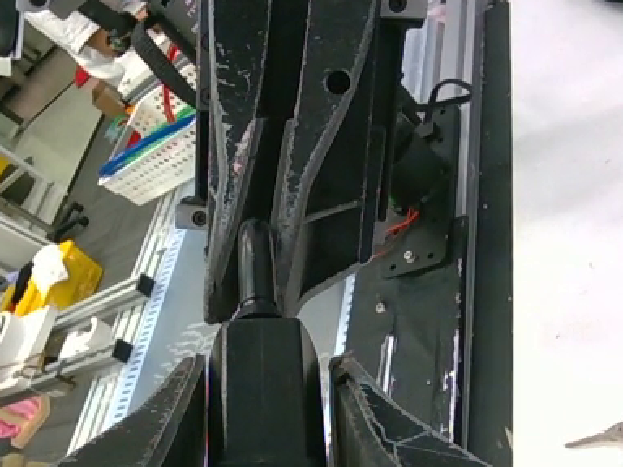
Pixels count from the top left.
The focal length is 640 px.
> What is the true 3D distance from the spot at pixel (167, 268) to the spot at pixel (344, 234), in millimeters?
751 mm
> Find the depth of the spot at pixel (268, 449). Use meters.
0.112 m
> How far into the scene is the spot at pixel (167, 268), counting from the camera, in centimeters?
91.1 cm
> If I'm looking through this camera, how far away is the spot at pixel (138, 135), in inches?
46.6 in
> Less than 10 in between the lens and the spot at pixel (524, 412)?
no
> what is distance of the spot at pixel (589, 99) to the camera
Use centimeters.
55.3 cm
